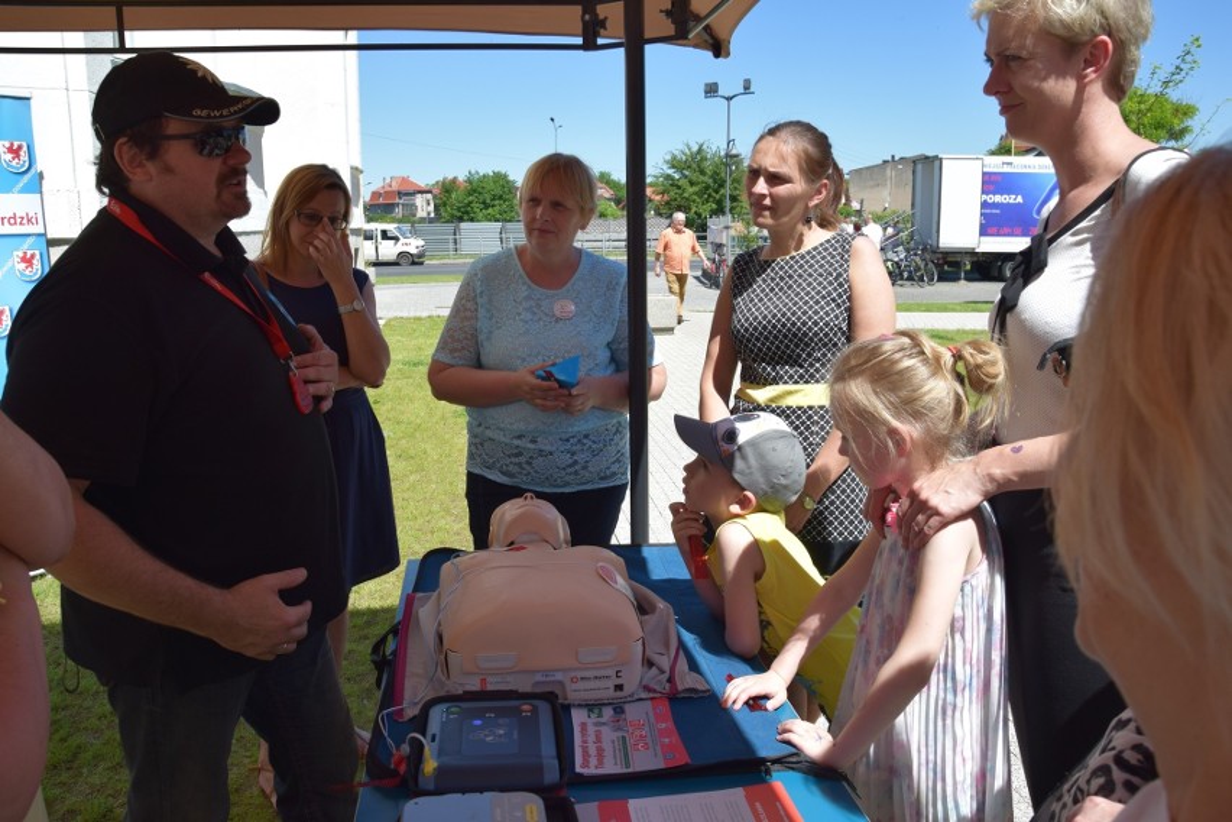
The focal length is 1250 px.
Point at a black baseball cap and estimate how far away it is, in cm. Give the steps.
Position in the image: (171, 96)
Edges: (97, 93), (276, 102)
Size in pixels = sqrt((276 - 97)^2 + (102 - 93)^2) = 179 px
Real size ≈ 26.6 cm
Depth = focal length * real size / size in pixels = 1250 * 26.6 / 179 = 185.8 cm
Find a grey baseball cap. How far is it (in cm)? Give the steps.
Position in the image: (751, 453)
Edges: (677, 414), (803, 482)
Size in pixels = sqrt((803 - 677)^2 + (482 - 414)^2) = 143 px
Real size ≈ 23.4 cm
Depth = focal length * real size / size in pixels = 1250 * 23.4 / 143 = 204.5 cm
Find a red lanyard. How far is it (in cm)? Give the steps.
Position in the image: (226, 293)
Edges: (110, 197), (310, 397)
Size in pixels = sqrt((310 - 110)^2 + (397 - 197)^2) = 283 px
Real size ≈ 42.6 cm
Depth = focal length * real size / size in pixels = 1250 * 42.6 / 283 = 188.2 cm
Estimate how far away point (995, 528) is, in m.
1.820
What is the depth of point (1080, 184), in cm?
181.2
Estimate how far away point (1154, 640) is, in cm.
99.4
